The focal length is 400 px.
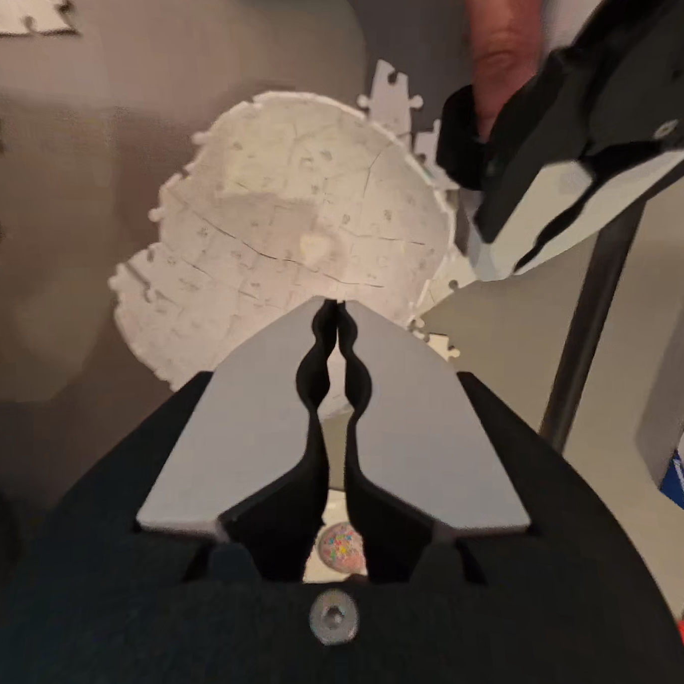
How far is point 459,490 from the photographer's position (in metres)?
0.069

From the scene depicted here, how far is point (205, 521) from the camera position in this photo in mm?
63

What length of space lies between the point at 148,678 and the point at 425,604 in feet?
0.106

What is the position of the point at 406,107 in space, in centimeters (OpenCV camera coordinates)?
(3.5, -12.7, 21.8)

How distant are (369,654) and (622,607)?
0.035 m

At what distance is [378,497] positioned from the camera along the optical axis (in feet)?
0.223

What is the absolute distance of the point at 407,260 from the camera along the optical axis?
188mm

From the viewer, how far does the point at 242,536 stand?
64 millimetres

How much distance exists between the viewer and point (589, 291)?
26.1 cm

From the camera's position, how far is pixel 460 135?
15.4cm

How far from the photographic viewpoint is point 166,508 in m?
0.065

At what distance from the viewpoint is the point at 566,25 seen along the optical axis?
12.7 cm

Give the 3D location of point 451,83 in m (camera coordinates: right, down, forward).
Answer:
(0.059, -0.141, 0.218)

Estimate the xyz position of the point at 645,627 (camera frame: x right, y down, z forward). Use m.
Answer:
(0.039, 0.037, 0.053)

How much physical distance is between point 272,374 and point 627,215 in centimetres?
26.0
